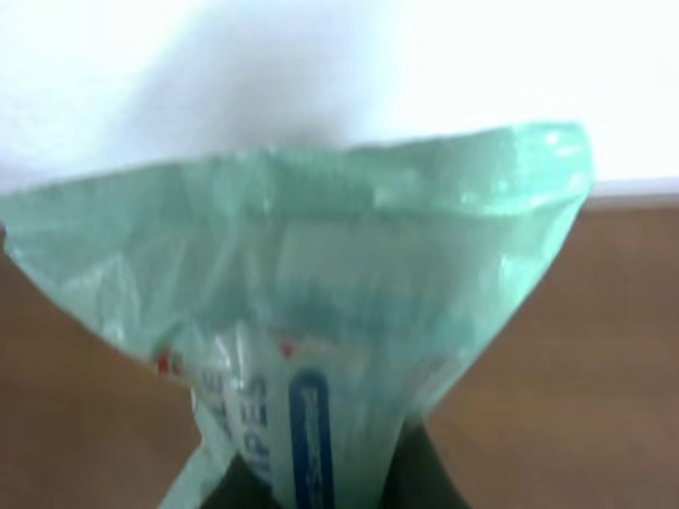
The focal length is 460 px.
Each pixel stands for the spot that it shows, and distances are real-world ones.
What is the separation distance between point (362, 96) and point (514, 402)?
18.4 cm

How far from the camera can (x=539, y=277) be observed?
0.901 ft

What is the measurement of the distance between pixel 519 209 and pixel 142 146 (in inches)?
9.90

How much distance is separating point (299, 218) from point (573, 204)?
0.167 m

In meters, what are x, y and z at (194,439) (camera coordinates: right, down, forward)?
(-0.096, 0.122, 0.301)

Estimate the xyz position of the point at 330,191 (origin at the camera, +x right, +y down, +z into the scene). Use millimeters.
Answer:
(-5, -35, 258)

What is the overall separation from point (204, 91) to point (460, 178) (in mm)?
151

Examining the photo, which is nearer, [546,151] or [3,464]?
[546,151]

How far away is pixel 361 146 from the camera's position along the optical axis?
27.4cm

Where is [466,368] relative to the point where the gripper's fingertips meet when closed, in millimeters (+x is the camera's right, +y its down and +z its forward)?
(73, 30, 164)

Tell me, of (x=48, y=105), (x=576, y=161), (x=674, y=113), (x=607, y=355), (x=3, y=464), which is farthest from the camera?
(x=3, y=464)

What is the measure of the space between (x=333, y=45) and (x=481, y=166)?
0.349 feet

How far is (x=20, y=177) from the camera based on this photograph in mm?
389

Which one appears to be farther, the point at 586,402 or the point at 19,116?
the point at 19,116

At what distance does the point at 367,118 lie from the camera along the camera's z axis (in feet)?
0.842

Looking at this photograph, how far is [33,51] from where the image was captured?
0.243m

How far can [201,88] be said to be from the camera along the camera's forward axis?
252mm

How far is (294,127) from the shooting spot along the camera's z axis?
27.3 cm

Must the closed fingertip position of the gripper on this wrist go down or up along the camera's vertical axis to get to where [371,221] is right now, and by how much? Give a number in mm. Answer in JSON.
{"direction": "up", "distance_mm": 53}

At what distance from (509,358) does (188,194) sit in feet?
0.675

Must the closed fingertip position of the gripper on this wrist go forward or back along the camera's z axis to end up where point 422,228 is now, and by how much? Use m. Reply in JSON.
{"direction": "forward", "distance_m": 0.154}

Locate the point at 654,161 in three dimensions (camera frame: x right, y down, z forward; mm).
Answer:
(177, -52, 258)

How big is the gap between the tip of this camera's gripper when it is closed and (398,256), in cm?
15.3

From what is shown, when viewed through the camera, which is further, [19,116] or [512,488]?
[19,116]

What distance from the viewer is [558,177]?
27.0 cm

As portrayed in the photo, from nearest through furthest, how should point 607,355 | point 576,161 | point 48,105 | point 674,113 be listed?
point 674,113
point 607,355
point 576,161
point 48,105

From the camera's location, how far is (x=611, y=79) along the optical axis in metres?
0.208
